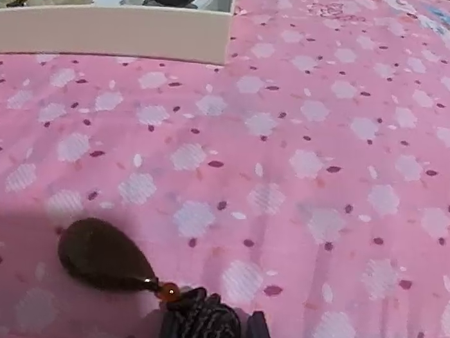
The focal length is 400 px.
Edge to edge, how wide is the brown teardrop pendant?

0.022 m

i need the depth for the brown teardrop pendant

0.136 m

